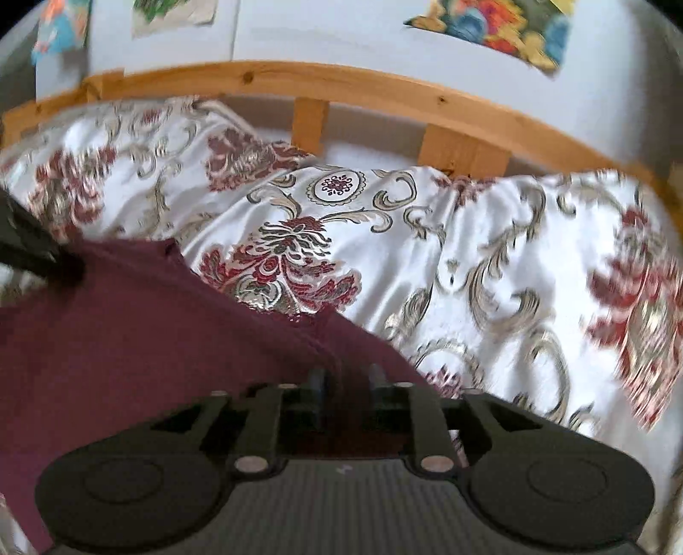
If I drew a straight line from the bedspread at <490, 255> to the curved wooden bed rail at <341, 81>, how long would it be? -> 30.7 centimetres
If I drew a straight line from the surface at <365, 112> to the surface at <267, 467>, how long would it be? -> 45.5 centimetres
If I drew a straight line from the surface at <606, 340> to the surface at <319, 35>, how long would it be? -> 54.4 centimetres
